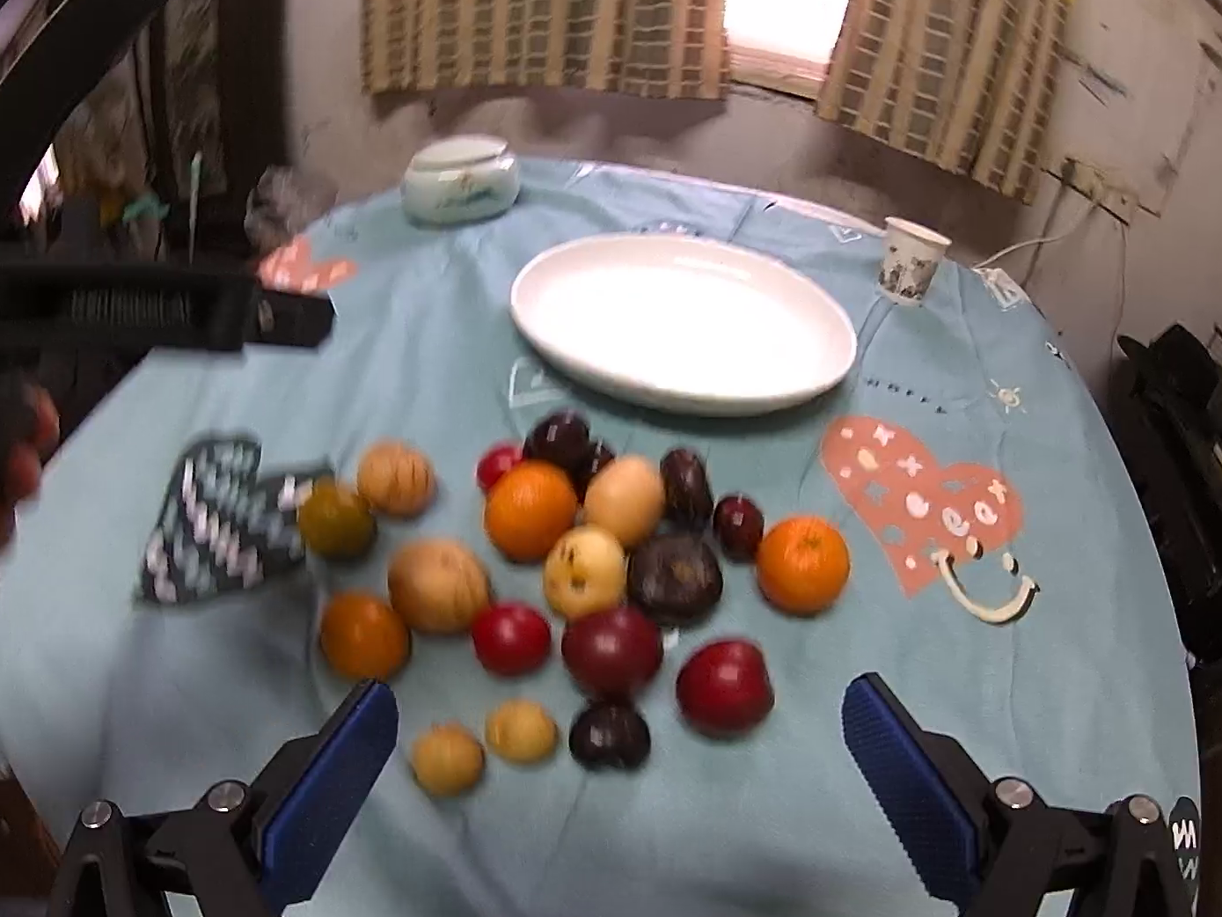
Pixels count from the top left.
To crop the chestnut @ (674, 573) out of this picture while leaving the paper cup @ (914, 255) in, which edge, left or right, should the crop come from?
left
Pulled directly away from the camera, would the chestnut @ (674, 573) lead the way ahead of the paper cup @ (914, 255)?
no
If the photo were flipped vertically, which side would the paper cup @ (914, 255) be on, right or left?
right
